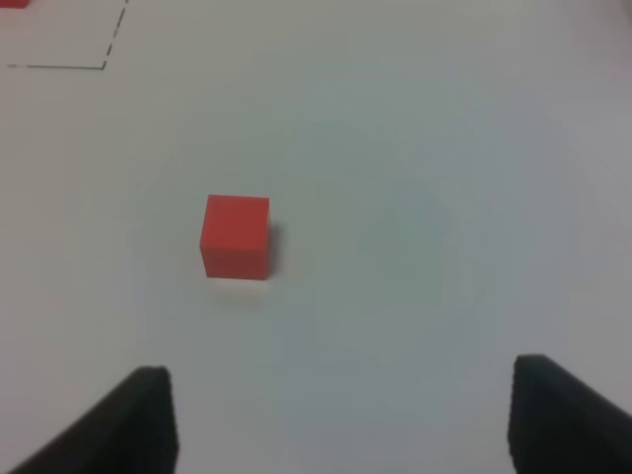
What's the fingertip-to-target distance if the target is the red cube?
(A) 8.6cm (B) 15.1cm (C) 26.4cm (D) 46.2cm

(C)

